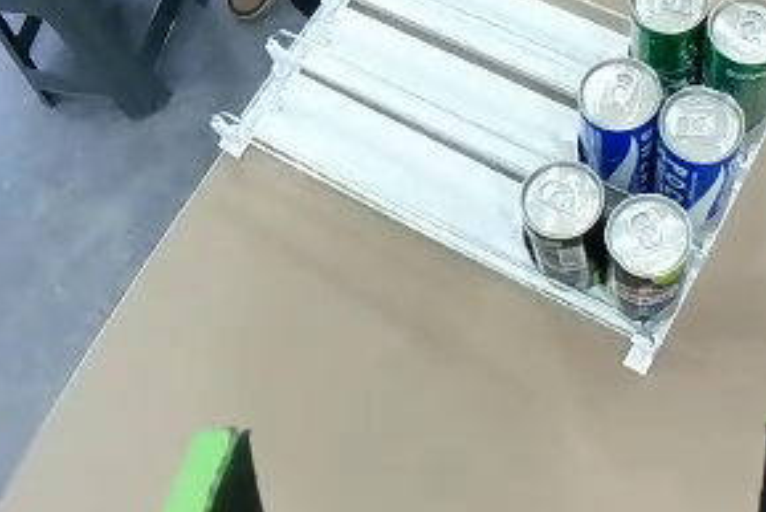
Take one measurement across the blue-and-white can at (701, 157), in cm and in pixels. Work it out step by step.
True size ≈ 4.8 cm
Edge pixels: (658, 154), (737, 160)
Size in the image = √((737 − 658)² + (160 − 154)²) = 79 px
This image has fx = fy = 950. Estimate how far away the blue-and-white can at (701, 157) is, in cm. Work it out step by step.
Distance = focal length × true size ÷ size in the image = 950 × 4.8 ÷ 79 = 57.7 cm
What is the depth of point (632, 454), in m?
0.623
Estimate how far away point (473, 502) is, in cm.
61.9
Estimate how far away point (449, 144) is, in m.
0.728
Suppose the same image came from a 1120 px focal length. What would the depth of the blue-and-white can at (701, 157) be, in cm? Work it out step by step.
Distance = focal length × true size ÷ size in the image = 1120 × 4.8 ÷ 79 = 68.1 cm
